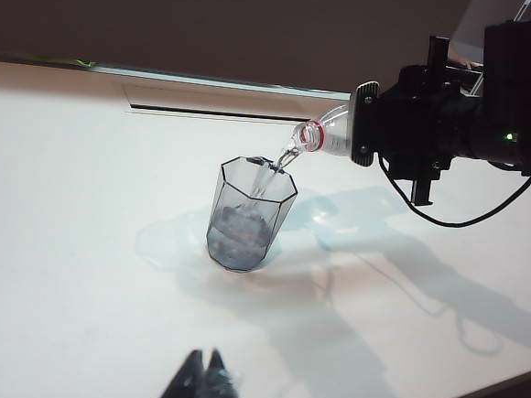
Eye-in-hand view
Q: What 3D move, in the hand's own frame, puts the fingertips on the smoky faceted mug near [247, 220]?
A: 0.3 inches to the right; 5.3 inches down; 11.2 inches forward
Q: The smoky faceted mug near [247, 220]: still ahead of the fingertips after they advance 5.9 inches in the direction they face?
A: yes
